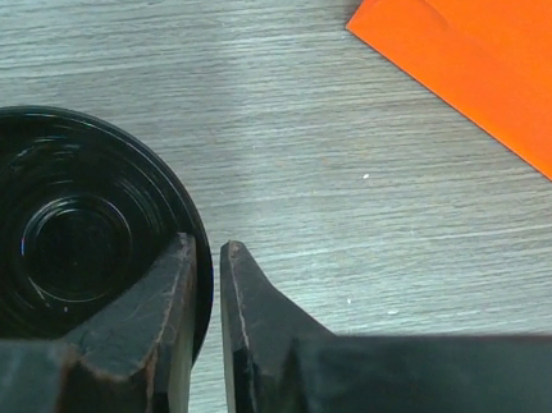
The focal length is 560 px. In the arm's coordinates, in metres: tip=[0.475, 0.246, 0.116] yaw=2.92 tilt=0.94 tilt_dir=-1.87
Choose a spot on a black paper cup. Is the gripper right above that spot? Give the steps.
Black paper cup: at (22, 214)
Spot straight below the gripper: (186, 239)
Gap right in the picture ~ -0.059 m
Gap up in the picture ~ 0.010 m
Picture right, in the arm's axes = (cos(yaw), sin(yaw)) = (cos(2.92), sin(2.92)) = (-0.976, 0.220)
Picture up, in the arm's axes = (-sin(yaw), cos(yaw)) = (-0.220, -0.976)
Move = gap right * picture right + gap up * picture up = -0.059 * (-0.976, 0.220) + 0.010 * (-0.220, -0.976) = (0.055, -0.023) m
New position = tip + move = (0.475, 0.246) + (0.055, -0.023) = (0.530, 0.223) m
Length of the move = sqrt(0.055**2 + (-0.023)**2) = 0.060 m
Lined up (within 0.02 m)? 0.060 >= 0.02, so no
